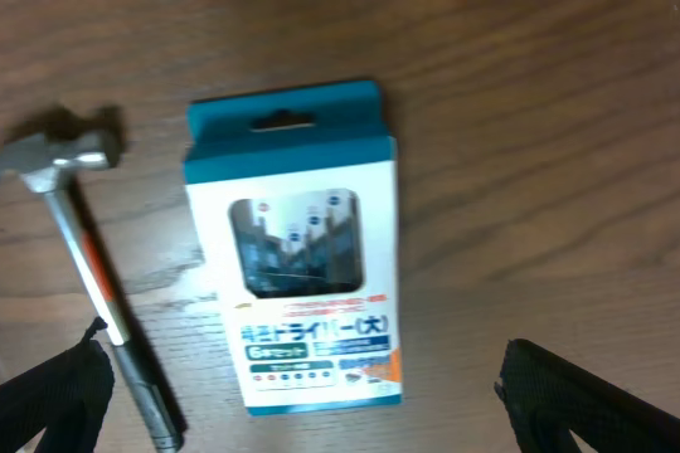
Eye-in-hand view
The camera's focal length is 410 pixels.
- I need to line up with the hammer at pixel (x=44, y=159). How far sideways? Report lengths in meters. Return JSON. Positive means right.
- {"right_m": -0.098}
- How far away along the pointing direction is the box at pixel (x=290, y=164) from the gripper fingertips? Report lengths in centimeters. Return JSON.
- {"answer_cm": 7.0}
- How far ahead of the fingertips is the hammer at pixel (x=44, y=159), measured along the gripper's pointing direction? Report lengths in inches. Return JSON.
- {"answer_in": 3.1}
